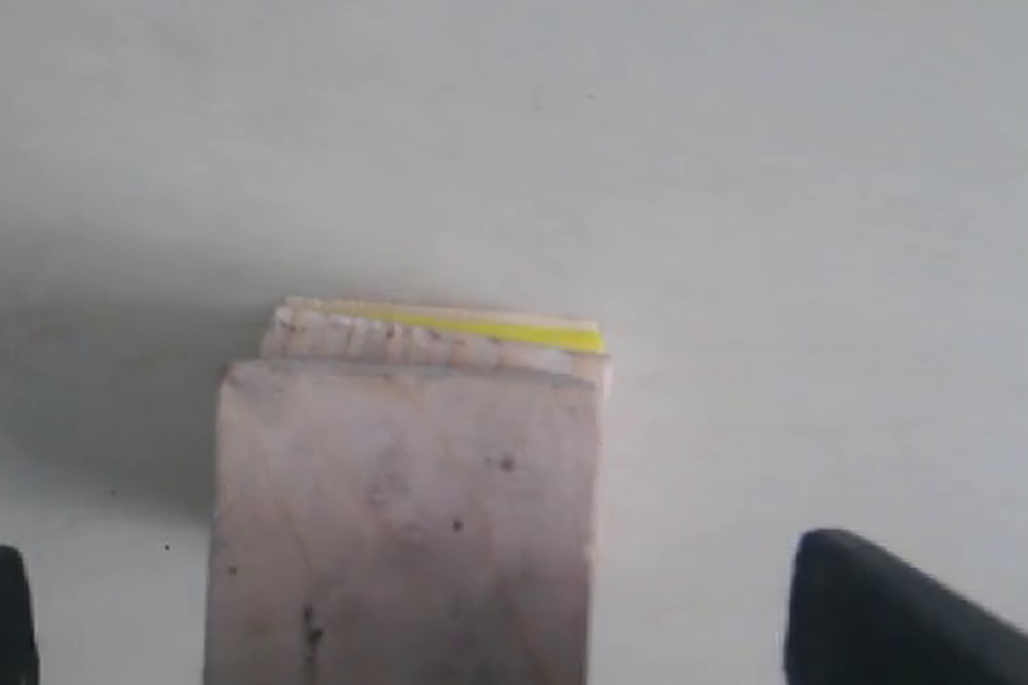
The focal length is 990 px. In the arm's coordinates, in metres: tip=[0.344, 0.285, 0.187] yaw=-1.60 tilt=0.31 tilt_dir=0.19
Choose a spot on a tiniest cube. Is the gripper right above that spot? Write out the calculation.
Tiniest cube: pixel (398, 564)
Going straight down, the gripper lands at: (411, 614)
Gap right in the picture: about 0.000 m
Gap up in the picture: about 0.010 m
Picture right, in the arm's axes = (cos(yaw), sin(yaw)) = (cos(-1.60), sin(-1.60)) = (-0.029, -1.000)
Picture up, in the arm's axes = (-sin(yaw), cos(yaw)) = (1.000, -0.029)
Move = gap right * picture right + gap up * picture up = 0.000 * (-0.029, -1.000) + 0.010 * (1.000, -0.029) = (0.010, 0.000) m
New position = tip + move = (0.344, 0.285) + (0.010, 0.000) = (0.354, 0.285) m
Length of the move = sqrt(0.010^2 + 0.000^2) = 0.010 m
Lined up (within 0.02 m)? 0.010 < 0.02, so yes
